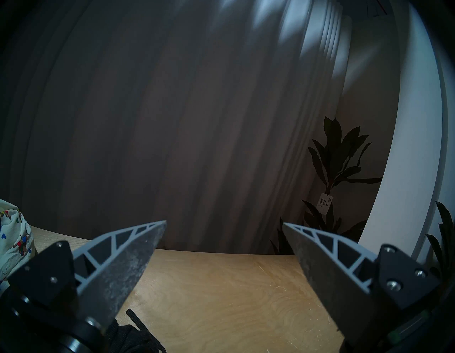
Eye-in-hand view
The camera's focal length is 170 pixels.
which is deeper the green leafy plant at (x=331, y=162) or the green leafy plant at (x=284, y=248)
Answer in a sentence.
The green leafy plant at (x=284, y=248) is further away.
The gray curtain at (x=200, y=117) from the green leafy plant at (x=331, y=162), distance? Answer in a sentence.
I get 31.1 in.
